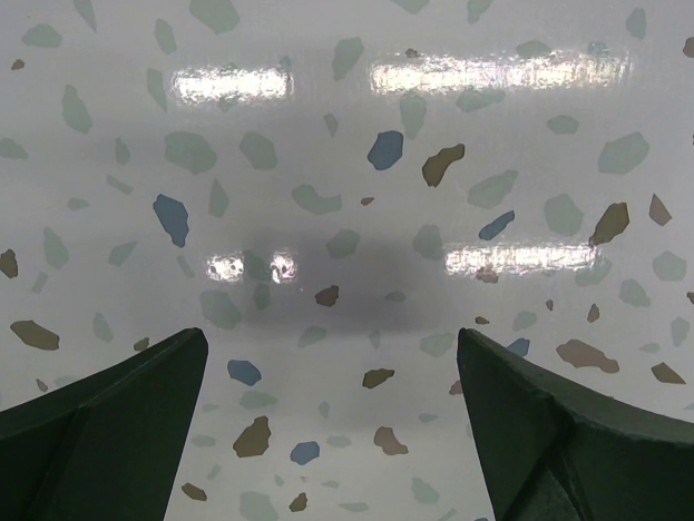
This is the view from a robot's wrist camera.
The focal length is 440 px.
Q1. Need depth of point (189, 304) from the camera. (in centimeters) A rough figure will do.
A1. about 19 cm

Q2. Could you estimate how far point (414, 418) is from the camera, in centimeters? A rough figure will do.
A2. about 20 cm

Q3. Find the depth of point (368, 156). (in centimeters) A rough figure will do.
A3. about 17 cm

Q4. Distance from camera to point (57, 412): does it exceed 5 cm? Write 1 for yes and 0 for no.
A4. 1

